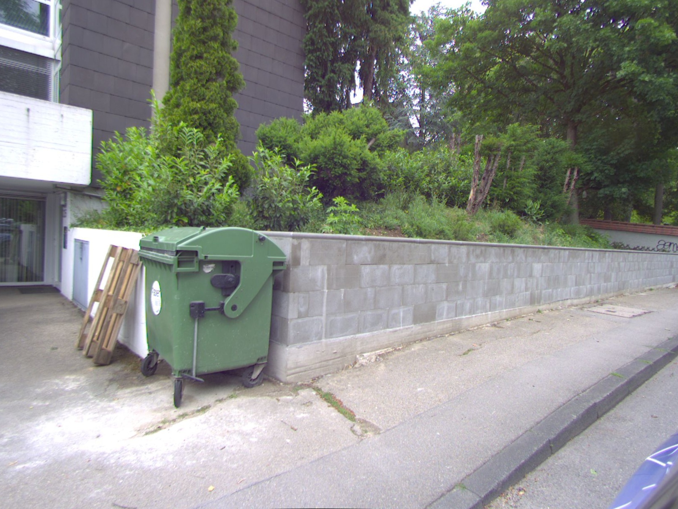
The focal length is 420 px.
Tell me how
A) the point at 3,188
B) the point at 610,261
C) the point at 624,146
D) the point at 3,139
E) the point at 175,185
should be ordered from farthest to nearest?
the point at 624,146, the point at 610,261, the point at 3,188, the point at 3,139, the point at 175,185

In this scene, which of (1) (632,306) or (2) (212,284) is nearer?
(2) (212,284)

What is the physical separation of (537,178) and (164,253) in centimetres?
1390

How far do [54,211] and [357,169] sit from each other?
22.9 ft

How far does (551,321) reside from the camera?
7.18m

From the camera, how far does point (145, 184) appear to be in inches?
181

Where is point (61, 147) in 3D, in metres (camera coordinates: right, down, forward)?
(-4.89, -1.81, 7.20)

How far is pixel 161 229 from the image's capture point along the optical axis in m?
4.41

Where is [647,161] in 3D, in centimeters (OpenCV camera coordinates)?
(1231, -357, 1725)

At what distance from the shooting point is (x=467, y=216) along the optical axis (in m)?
10.2

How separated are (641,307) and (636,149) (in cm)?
1099

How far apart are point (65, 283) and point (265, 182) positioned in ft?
17.5

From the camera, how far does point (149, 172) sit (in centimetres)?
474

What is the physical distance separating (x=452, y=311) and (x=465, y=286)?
1.55ft

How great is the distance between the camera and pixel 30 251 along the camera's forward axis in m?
9.36

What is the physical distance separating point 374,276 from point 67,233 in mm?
6417

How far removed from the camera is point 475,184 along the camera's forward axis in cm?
1140

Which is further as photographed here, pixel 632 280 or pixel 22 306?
pixel 632 280

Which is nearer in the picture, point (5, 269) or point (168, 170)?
point (168, 170)

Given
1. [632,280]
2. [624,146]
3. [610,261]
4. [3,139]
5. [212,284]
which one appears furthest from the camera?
[624,146]

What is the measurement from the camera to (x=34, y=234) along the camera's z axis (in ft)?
30.8

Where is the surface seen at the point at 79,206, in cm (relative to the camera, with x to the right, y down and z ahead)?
(-495, -88, 781)

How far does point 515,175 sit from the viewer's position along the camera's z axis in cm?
1278
